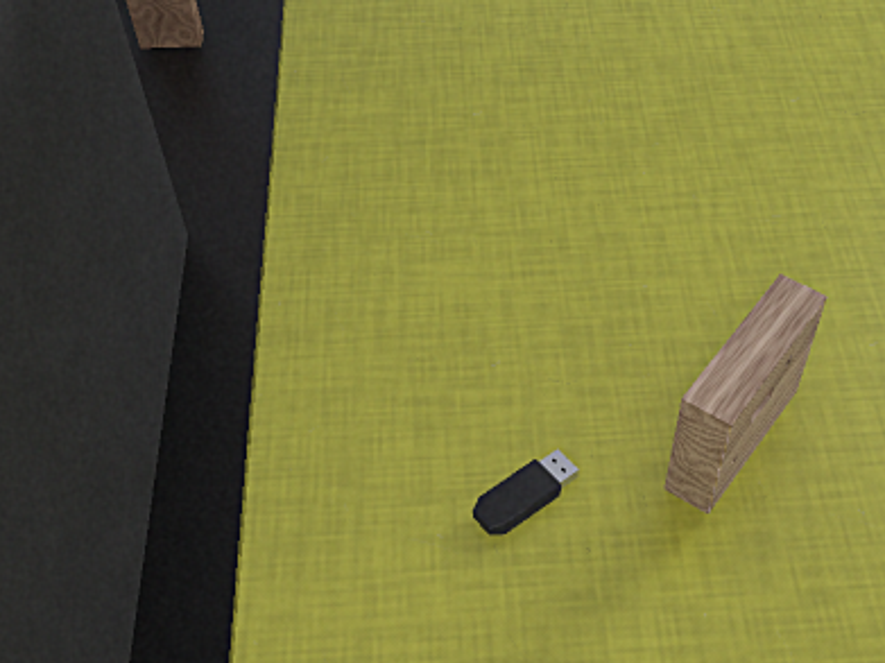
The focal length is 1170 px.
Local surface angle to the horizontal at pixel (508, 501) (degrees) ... 1
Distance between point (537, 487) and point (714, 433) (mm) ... 85
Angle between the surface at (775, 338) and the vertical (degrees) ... 89
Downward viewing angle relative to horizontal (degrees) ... 50
